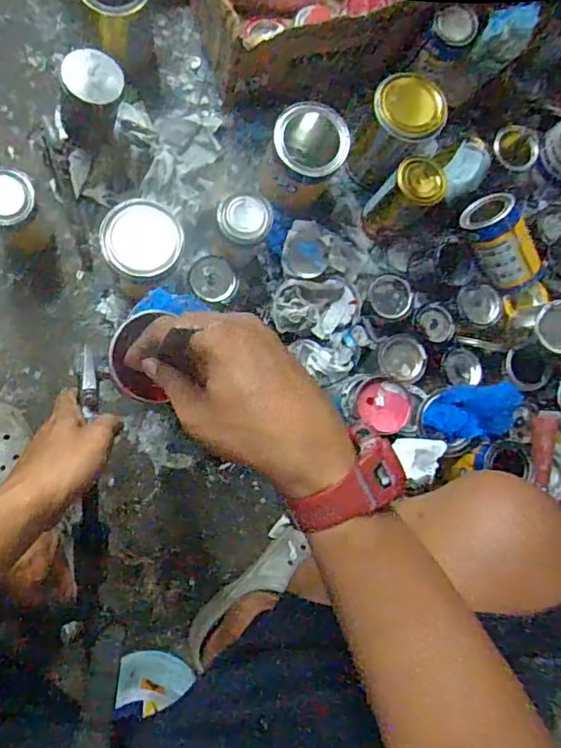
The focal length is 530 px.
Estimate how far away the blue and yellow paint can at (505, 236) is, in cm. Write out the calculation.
Edges: (480, 198), (524, 286)
Physical size ≈ 14.6 cm
Apparent size = √((524 − 480)² + (286 − 198)²) = 98 px
Depth = focal length × physical size / apparent size = 530 × 14.6 / 98 = 79.0 cm
